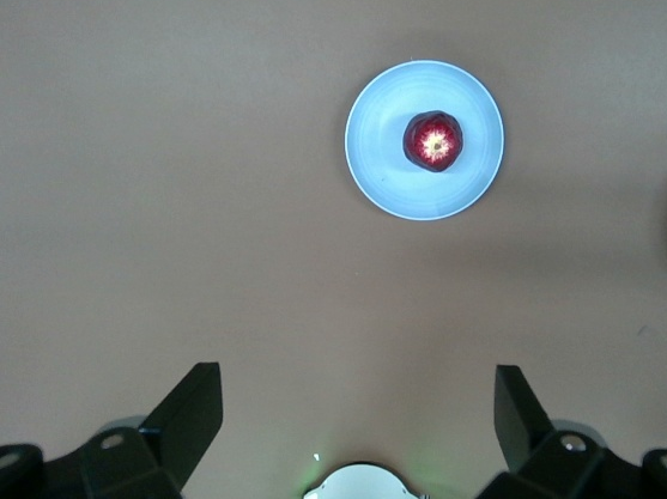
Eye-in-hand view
Query: Would a computed width ratio of the dark red apple over the blue plate at <411, 193> above one be a mistake?
Result: Yes.
Query: Which would use up more space in a suitcase: the blue plate at <411, 193> or the dark red apple?
Result: The blue plate.
